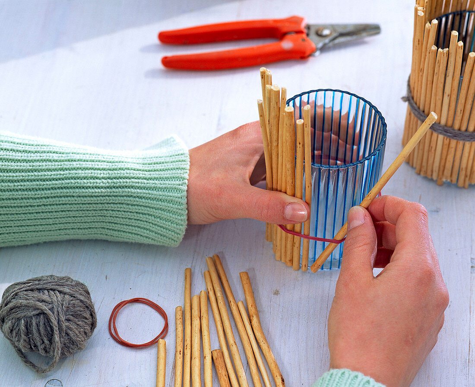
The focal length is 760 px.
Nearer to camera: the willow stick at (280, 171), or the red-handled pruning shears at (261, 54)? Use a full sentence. Measured from the camera, the closer of the willow stick at (280, 171) and the red-handled pruning shears at (261, 54) is the willow stick.
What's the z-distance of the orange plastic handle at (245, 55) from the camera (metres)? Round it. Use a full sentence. Relative to the camera, the orange plastic handle at (245, 55) sits at a depth of 0.64 m.
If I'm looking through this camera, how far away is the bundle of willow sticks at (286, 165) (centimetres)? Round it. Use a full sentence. Measured from the camera, the bundle of willow sticks at (286, 165) is 44 cm away.
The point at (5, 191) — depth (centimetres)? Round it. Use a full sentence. The range from the camera to the point at (5, 191) is 51 cm.
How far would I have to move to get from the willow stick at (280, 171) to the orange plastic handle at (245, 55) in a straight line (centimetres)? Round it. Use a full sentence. In the real scene, the willow stick at (280, 171) and the orange plastic handle at (245, 55) are separated by 22 cm, point to point.
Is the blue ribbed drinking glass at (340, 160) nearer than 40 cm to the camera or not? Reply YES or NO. NO.
